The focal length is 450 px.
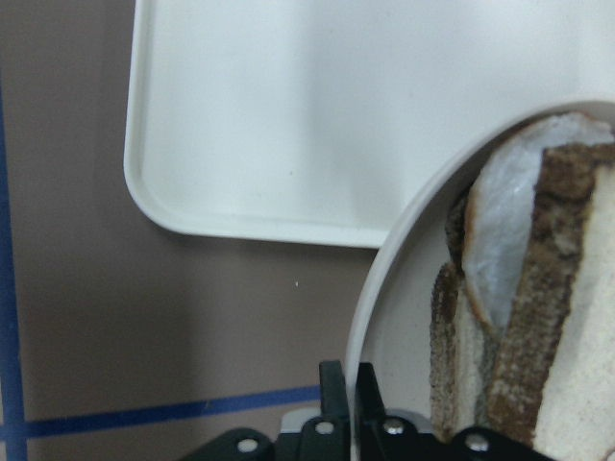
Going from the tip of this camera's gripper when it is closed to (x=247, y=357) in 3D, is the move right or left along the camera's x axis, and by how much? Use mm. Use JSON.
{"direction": "left", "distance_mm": 50}

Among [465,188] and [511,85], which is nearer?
[465,188]

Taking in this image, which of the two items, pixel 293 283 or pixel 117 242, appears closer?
pixel 117 242

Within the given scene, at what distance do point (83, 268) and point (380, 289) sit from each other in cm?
16.0

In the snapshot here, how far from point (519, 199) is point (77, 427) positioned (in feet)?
0.826

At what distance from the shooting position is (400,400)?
0.627ft

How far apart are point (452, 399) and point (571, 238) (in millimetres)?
75

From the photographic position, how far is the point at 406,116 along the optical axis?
0.276 meters

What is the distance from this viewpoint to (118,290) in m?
0.243

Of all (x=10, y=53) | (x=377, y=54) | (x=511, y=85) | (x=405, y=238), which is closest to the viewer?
(x=405, y=238)

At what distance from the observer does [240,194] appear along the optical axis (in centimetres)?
25.2

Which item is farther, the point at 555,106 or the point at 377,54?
the point at 377,54

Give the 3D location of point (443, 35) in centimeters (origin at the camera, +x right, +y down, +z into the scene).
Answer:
(8.3, -12.3, 27.7)

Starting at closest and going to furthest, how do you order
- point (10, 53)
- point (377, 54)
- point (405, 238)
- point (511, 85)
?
point (405, 238) → point (10, 53) → point (377, 54) → point (511, 85)

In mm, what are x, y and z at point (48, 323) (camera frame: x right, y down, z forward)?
(-138, 48, 235)

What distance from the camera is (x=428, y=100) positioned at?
27.8cm

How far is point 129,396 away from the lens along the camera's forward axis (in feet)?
0.823

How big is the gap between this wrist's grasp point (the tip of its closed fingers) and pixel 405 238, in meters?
0.063

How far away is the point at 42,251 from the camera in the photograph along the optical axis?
23.1 cm

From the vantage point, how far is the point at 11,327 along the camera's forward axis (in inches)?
9.08

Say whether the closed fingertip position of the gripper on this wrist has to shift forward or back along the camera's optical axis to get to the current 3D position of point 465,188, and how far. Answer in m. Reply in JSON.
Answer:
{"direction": "forward", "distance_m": 0.028}

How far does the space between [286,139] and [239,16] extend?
2.76 inches

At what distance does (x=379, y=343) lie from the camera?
0.609 ft

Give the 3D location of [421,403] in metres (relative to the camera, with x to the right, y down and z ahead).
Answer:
(0.049, 0.075, 0.195)

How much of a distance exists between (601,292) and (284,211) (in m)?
0.159

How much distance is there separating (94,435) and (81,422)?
0.011 meters

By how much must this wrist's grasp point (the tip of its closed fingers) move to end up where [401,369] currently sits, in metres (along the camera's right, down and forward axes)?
(0.026, 0.001, 0.030)
